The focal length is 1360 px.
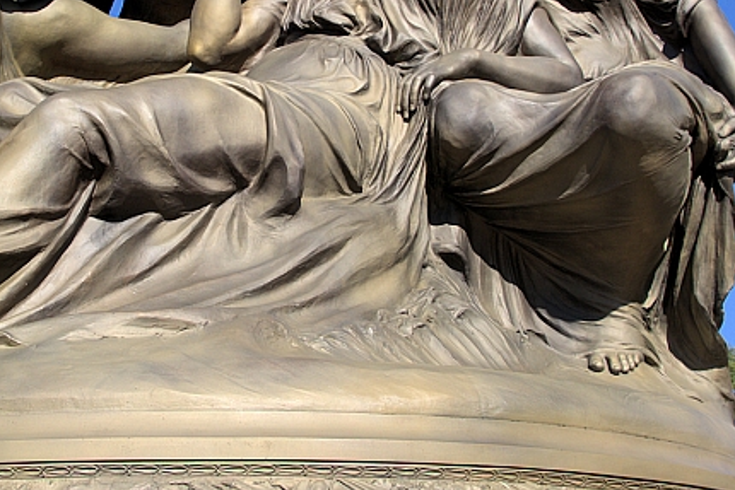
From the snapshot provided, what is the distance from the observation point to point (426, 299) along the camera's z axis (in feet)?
14.2

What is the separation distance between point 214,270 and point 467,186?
98cm

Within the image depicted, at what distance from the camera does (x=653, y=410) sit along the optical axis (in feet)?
13.7

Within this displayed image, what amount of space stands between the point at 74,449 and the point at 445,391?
3.24 feet

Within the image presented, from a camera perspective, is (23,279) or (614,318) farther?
(614,318)

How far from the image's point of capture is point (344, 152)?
450cm

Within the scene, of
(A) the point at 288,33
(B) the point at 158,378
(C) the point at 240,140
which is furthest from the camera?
(A) the point at 288,33

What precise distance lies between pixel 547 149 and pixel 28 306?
1688mm

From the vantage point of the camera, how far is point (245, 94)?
4290mm

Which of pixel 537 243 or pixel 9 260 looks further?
pixel 537 243

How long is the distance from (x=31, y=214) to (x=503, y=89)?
5.39 feet

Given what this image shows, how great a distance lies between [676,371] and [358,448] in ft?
5.78

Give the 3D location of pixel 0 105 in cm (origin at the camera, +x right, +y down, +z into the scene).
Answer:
(-120, -46, 440)

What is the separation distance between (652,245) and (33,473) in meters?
2.22

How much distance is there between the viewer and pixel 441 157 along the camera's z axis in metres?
4.59

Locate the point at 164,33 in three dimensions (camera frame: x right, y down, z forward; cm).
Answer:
(-81, -84, 535)

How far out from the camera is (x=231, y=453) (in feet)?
11.1

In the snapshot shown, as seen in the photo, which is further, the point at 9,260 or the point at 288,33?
the point at 288,33

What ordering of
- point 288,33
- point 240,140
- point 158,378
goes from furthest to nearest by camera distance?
point 288,33, point 240,140, point 158,378

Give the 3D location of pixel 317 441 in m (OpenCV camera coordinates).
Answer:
(-0.13, 0.49, 3.46)

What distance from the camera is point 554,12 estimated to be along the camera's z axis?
5453 mm

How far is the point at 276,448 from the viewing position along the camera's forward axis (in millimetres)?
3423

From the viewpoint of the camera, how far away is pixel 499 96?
453cm
